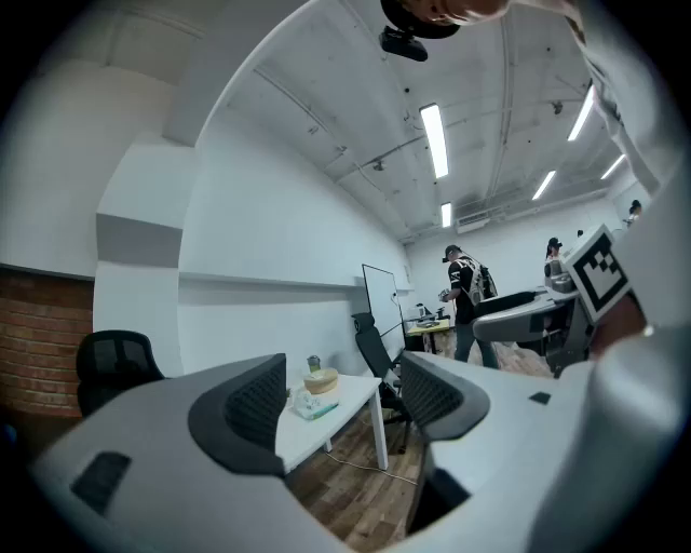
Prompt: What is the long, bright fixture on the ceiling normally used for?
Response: Lighting the room

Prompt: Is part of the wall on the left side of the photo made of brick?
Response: Yes, the lower part of the wall on the left is brick.

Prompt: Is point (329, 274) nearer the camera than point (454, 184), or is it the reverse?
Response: Point (329, 274).

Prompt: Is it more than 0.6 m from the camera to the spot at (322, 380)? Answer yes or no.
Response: Yes.

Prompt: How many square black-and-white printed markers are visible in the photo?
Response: One

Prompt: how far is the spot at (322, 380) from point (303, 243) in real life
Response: 1.07 m.

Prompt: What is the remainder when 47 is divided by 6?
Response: The remainder is 5.

